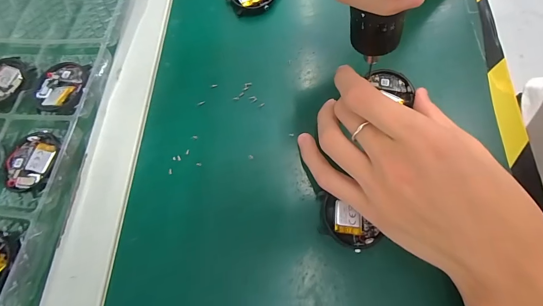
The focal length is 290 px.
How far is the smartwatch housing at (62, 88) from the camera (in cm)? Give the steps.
Endpoints: (37, 85), (85, 85)
Real span ~ 4.0 cm
Span in pixels = 85 - 37 = 48 px
Distance = focal length * real span / span in pixels = 290 * 4.0 / 48 = 24.2 cm
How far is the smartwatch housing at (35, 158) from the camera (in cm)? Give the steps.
Endpoints: (32, 133), (32, 191)
Real span ~ 4.3 cm
Span in pixels = 191 - 133 = 58 px
Distance = focal length * real span / span in pixels = 290 * 4.3 / 58 = 21.5 cm
